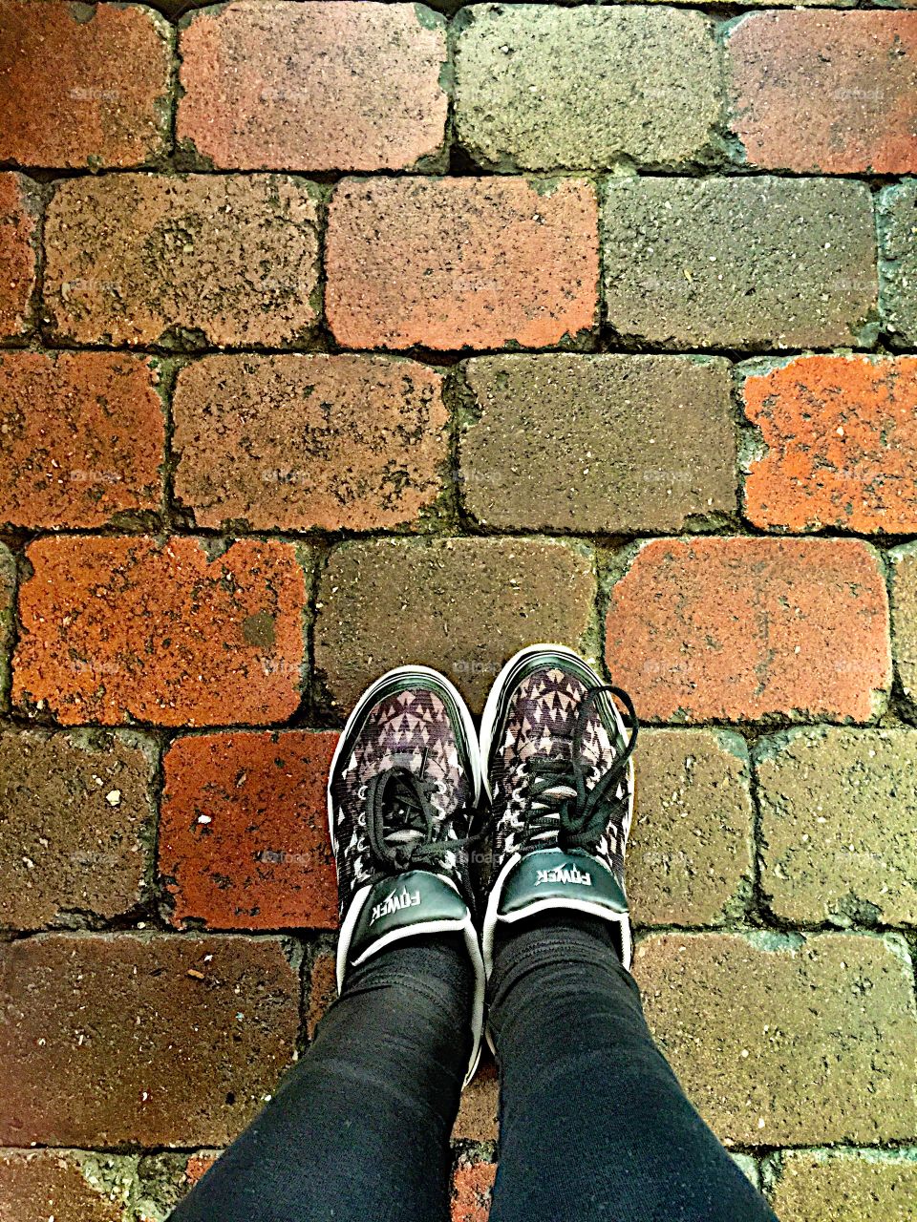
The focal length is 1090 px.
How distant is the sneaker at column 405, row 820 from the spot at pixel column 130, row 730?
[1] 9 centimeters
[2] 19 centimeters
[2] 19 centimeters

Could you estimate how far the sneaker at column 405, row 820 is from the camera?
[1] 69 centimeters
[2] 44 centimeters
[1] 69 centimeters

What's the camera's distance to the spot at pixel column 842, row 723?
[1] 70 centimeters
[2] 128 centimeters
[1] 70 centimeters

